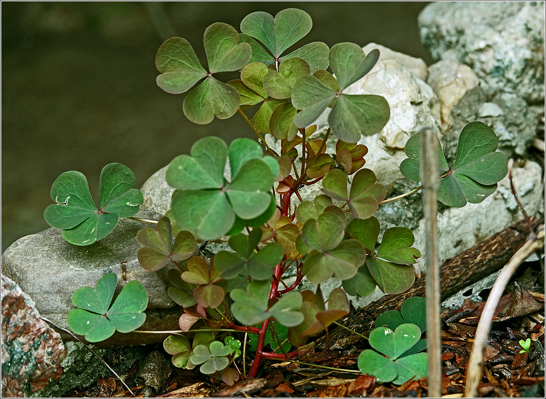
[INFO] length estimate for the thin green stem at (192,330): 3cm
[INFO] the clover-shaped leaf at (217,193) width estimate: 2cm
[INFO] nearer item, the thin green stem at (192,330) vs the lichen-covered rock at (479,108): the thin green stem
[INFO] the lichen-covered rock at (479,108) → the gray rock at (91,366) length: 13cm
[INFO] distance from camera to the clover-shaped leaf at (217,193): 15cm
